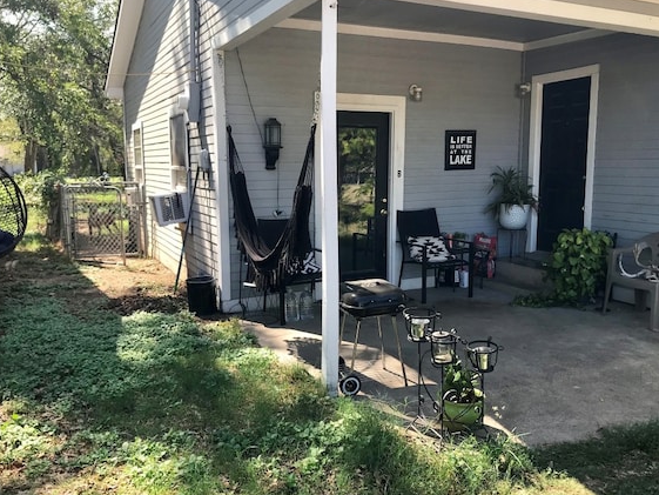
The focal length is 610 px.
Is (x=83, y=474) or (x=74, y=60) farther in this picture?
(x=74, y=60)

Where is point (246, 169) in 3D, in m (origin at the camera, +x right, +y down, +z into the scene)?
(-0.76, -0.70, 5.56)

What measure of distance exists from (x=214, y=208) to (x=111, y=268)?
2.95 meters

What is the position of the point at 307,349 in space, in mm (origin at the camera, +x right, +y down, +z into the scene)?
(-166, 763, 4529)

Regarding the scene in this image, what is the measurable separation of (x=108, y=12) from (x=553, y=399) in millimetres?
17047

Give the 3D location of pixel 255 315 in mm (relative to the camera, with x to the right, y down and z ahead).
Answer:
(-670, 618, 5515)

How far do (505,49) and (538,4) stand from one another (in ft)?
9.47

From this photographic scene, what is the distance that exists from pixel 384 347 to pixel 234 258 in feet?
5.75

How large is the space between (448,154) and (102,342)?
13.3 ft

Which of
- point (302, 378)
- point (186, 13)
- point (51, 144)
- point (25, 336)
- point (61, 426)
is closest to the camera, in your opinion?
point (61, 426)

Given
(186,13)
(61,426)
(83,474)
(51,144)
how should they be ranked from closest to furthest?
(83,474) → (61,426) → (186,13) → (51,144)

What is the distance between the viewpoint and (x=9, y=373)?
393cm

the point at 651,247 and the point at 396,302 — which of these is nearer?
the point at 396,302

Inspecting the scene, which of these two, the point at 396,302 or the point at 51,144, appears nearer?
the point at 396,302

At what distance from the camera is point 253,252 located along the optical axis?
4944 millimetres

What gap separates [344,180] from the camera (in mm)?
6240

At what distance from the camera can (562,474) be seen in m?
2.69

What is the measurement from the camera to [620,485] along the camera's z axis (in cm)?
262

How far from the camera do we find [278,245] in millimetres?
4584

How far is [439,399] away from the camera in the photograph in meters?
3.21

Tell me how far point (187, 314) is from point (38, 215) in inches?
298

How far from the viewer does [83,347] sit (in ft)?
14.4

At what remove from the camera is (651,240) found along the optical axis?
544 centimetres
